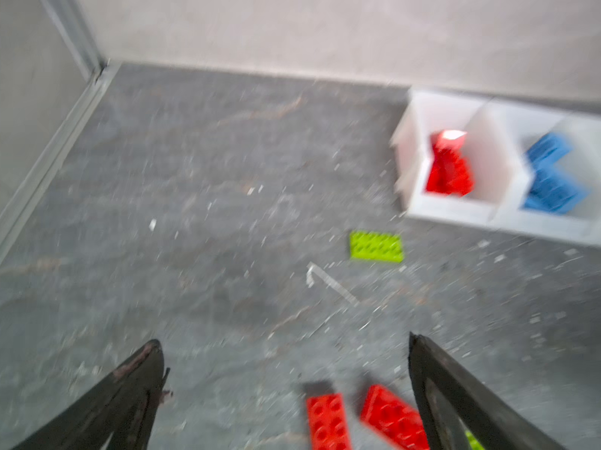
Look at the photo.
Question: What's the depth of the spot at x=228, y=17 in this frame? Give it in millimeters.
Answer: Maybe 432 millimeters.

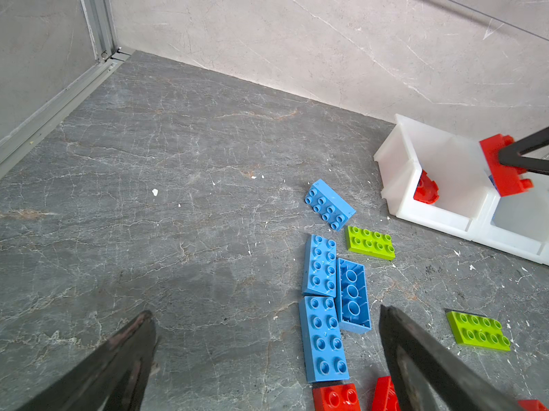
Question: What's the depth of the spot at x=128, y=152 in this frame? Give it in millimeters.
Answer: Maybe 300 millimeters.

